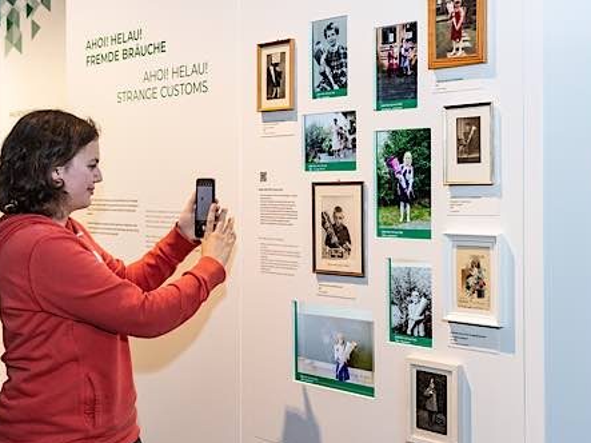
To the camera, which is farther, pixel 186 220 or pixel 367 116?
pixel 186 220

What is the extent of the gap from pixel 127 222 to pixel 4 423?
4.26 ft

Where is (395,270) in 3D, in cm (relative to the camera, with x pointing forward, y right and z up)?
(258, 27, -13)

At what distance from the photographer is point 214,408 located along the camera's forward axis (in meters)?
3.31

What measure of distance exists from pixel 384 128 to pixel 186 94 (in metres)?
1.03

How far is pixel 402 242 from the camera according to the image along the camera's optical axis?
2559 millimetres

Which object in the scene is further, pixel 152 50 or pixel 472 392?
pixel 152 50

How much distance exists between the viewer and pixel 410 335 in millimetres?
2553

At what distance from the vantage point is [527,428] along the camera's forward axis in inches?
88.5

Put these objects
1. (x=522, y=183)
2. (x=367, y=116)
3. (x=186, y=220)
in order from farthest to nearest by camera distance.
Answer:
(x=186, y=220)
(x=367, y=116)
(x=522, y=183)

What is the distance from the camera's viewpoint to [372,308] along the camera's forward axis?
2665mm

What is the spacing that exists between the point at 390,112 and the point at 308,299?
648 mm

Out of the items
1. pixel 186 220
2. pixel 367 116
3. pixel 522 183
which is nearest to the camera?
pixel 522 183

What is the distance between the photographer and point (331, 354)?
279cm

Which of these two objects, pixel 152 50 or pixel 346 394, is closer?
pixel 346 394

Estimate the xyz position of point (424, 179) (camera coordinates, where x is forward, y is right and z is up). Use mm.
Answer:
(2491, 339, 110)

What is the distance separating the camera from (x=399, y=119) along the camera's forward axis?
254cm

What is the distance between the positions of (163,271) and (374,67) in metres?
0.99

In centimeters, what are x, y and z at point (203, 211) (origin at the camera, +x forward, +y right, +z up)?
(312, -30, 3)

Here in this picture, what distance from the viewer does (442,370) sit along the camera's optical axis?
7.97 ft

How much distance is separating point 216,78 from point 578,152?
1.40 metres

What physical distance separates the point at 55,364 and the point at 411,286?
0.95 metres

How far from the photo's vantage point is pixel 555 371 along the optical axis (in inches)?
87.4
